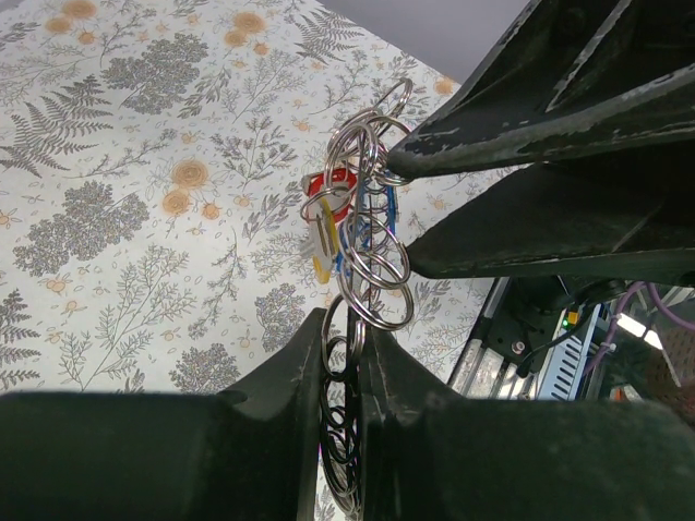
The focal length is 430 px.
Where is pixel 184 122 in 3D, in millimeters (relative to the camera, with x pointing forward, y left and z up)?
(521, 199, 169)

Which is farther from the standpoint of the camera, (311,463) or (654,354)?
(654,354)

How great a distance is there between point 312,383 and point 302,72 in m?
0.588

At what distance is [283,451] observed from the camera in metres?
0.052

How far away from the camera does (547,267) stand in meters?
0.116

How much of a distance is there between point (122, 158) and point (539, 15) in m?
0.480

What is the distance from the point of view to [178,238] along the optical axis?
455 mm

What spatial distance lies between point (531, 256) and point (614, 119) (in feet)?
0.126

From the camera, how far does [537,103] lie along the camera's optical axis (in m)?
0.103

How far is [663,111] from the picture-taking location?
89 millimetres

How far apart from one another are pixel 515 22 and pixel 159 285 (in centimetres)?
40.2

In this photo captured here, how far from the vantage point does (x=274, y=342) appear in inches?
16.81

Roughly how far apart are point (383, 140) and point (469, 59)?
23.1 cm

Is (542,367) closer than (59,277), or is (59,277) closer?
(59,277)

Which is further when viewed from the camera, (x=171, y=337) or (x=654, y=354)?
(x=654, y=354)

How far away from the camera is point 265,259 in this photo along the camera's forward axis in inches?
18.23

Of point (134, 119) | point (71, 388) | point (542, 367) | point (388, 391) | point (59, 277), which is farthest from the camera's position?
point (134, 119)

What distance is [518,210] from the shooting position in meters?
0.127

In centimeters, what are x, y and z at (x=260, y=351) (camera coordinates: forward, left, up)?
(42.0, 8.7, -9.0)

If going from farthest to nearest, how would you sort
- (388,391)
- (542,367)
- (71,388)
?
(542,367), (71,388), (388,391)

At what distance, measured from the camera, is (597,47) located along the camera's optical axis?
0.336 ft

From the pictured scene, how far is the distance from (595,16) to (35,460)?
0.145 meters

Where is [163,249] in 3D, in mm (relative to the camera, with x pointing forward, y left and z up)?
(446, 194, 12)
